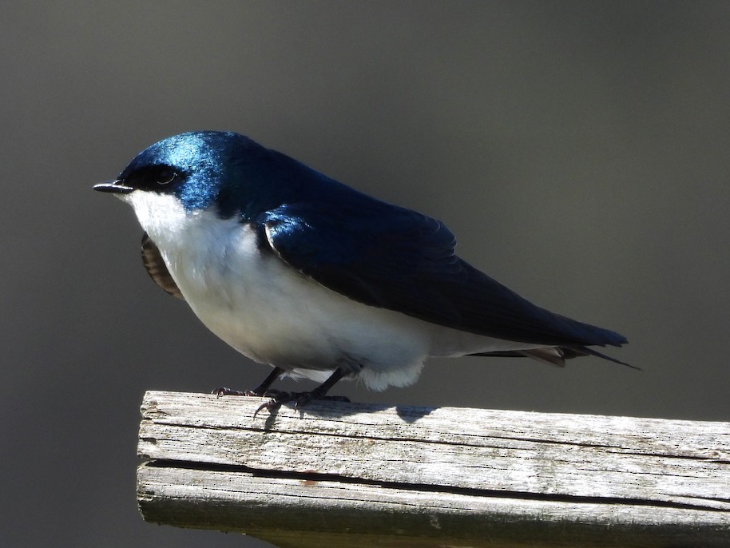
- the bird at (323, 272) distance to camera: 418 mm
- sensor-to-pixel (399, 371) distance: 436 mm
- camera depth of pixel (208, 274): 422 mm
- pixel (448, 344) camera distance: 449 mm
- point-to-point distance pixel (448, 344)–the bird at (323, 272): 47 mm
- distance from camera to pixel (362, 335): 427 mm
